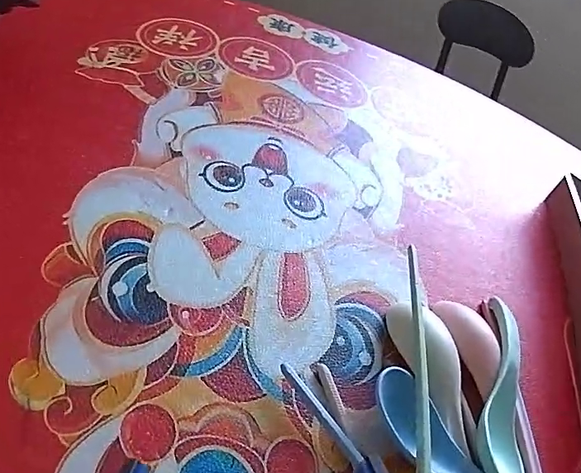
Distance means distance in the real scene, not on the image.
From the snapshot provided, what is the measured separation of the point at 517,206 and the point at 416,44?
0.961 metres

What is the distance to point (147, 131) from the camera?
0.333m

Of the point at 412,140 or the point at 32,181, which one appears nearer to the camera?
the point at 32,181

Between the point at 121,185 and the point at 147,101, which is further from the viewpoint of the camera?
the point at 147,101

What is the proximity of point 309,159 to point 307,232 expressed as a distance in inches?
2.98

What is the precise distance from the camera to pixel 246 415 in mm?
220

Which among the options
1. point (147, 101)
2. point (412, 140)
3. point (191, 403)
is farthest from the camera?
point (412, 140)

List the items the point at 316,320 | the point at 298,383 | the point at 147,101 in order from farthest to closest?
the point at 147,101 → the point at 316,320 → the point at 298,383

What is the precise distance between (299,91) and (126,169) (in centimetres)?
18.9

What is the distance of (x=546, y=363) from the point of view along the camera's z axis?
31.6cm

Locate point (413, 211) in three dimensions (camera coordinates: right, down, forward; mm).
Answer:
(90, -21, 370)

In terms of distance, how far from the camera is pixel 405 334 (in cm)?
27.2

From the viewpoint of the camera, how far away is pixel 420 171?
412mm

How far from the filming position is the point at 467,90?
23.10 inches

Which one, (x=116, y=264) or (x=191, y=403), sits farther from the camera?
(x=116, y=264)

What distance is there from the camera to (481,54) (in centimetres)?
124.9

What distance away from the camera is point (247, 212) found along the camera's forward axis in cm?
31.0

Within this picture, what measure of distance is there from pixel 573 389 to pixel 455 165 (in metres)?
0.219

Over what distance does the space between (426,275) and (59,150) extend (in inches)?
9.76

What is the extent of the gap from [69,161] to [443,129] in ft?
1.137

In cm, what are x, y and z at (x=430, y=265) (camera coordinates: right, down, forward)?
(9.4, 1.7, 33.5)

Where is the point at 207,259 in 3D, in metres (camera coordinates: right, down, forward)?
(-0.045, 0.012, 0.274)

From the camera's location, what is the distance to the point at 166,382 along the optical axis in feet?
0.716
